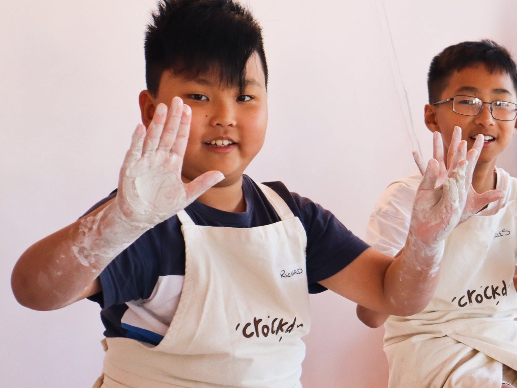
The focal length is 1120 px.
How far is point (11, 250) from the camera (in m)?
2.021
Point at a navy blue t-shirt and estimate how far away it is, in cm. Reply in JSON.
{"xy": [163, 260], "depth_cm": 146.5}
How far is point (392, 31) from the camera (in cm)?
260.1
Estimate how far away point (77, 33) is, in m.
2.048
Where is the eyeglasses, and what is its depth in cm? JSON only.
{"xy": [477, 105], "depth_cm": 193.8}
